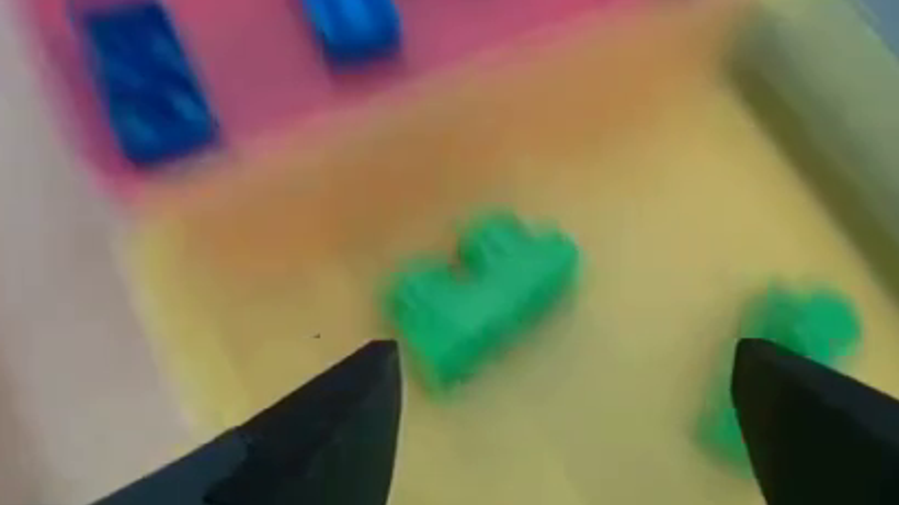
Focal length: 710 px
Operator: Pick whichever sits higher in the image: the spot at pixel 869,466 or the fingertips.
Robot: In the image, the fingertips appear higher than the spot at pixel 869,466.
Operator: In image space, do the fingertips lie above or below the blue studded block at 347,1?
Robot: In the frame, the fingertips are below the blue studded block at 347,1.
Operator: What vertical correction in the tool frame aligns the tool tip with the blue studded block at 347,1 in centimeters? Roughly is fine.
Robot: Moving 5 cm up aligns it.
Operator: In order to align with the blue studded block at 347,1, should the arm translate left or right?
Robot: Pretty sure it's left.
